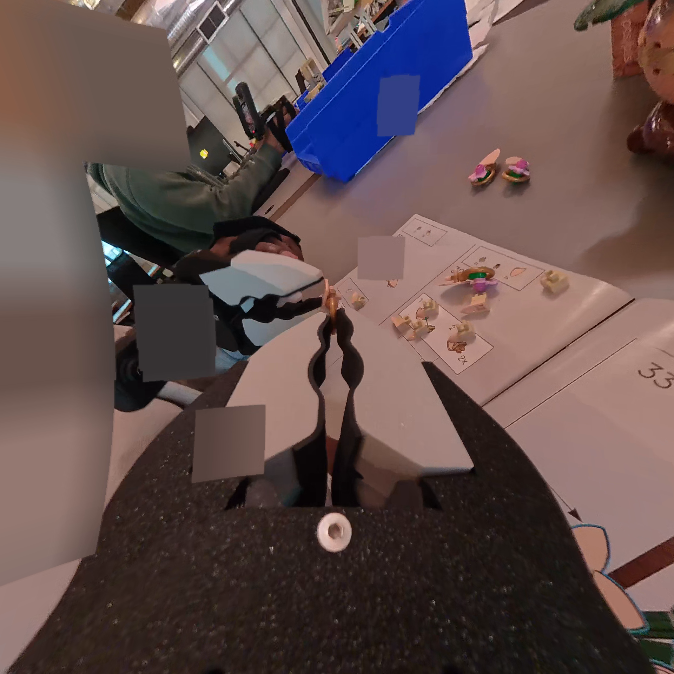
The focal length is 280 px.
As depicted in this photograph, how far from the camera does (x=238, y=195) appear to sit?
809 mm

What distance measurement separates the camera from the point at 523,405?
13.0 centimetres

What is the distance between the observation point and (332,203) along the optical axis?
18.60 inches

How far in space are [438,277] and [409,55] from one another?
40.6 centimetres

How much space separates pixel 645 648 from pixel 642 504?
37 mm

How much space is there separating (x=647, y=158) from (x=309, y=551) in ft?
0.84

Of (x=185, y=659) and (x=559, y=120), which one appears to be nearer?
(x=185, y=659)

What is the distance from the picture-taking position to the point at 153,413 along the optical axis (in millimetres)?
273

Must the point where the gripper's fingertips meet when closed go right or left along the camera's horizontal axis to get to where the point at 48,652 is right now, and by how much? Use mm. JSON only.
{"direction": "left", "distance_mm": 39}

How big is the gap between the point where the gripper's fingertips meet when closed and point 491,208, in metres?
0.17

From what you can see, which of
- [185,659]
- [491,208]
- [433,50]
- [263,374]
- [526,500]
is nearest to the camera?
[185,659]

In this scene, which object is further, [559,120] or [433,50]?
[433,50]

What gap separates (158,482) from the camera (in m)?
0.06

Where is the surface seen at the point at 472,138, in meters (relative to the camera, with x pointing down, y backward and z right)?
(-0.212, -0.302, 0.144)

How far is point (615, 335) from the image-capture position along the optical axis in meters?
0.12

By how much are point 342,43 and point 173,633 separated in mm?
5347

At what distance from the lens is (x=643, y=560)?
0.283ft

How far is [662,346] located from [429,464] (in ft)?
0.38

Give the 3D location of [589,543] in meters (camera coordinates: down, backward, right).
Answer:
(0.069, -0.095, 0.085)

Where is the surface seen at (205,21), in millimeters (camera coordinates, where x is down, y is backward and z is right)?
(-5161, -4632, -2148)

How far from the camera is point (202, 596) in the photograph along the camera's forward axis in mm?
42

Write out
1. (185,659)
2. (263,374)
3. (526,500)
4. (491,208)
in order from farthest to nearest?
(491,208) > (263,374) > (526,500) > (185,659)

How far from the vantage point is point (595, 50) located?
25.3 cm

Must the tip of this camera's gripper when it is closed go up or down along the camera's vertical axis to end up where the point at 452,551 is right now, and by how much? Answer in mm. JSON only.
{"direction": "down", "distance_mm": 46}

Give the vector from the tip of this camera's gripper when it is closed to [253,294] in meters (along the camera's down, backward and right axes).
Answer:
(-0.016, -0.031, -0.050)

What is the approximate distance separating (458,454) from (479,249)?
7.09 inches

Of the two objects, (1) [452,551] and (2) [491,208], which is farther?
(2) [491,208]
